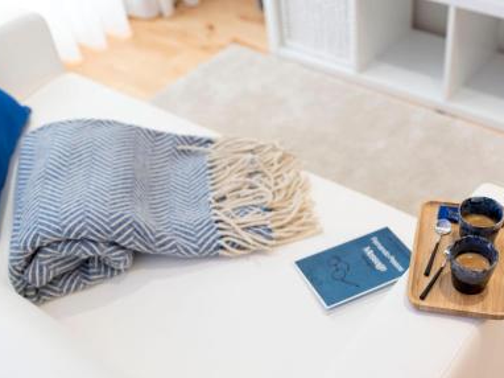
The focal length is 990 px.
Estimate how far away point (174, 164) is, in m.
2.343
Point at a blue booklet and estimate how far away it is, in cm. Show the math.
Location: (355, 267)
Edge pixels: (309, 283), (408, 249)
Size in the image = √((408 − 309)² + (283 − 249)²) = 105 px
Real size ≈ 22.0 cm
Distance from the camera = focal length × real size / size in the image = 990 × 22.0 / 105 = 207.4 cm
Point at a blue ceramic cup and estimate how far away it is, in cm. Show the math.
Location: (466, 268)
Edge pixels: (466, 294), (476, 237)
Size in the image = √((476 − 466)² + (294 − 237)²) = 58 px
Real size ≈ 10.2 cm
Distance from the camera = focal length × real size / size in the image = 990 × 10.2 / 58 = 174.1 cm
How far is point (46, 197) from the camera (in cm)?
212.7
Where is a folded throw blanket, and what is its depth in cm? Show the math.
Location: (144, 201)
Edge pixels: (15, 214), (305, 185)
Size in the image = √((305 − 15)² + (214 − 185)²) = 291 px
Real size ≈ 64.4 cm
Distance from the camera = focal length × real size / size in the image = 990 × 64.4 / 291 = 219.1 cm
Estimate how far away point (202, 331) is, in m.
2.001
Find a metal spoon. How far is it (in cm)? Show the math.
Location: (441, 231)
Edge pixels: (425, 276), (445, 220)
Size in the image = √((445 − 425)² + (276 − 220)²) = 59 px
Real size ≈ 11.4 cm
Distance from the camera = focal length × real size / size in the image = 990 × 11.4 / 59 = 191.3 cm
